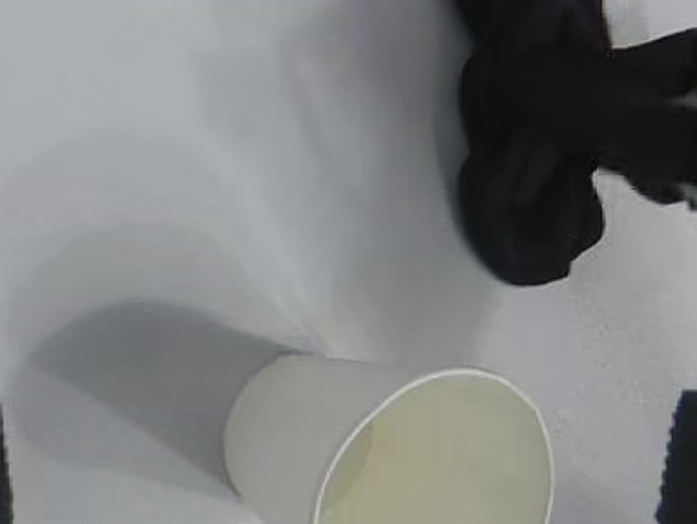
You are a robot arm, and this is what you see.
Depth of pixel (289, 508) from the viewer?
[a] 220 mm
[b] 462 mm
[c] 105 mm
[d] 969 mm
a
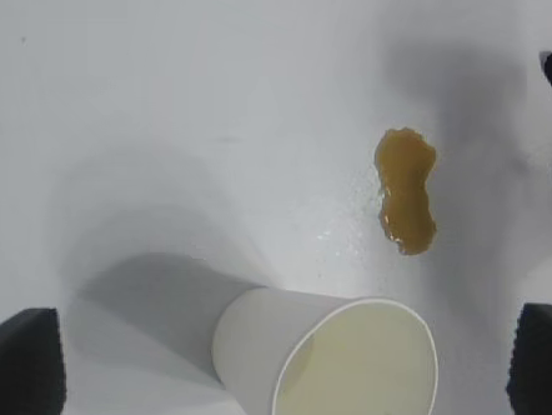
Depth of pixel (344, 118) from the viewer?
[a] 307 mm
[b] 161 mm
a
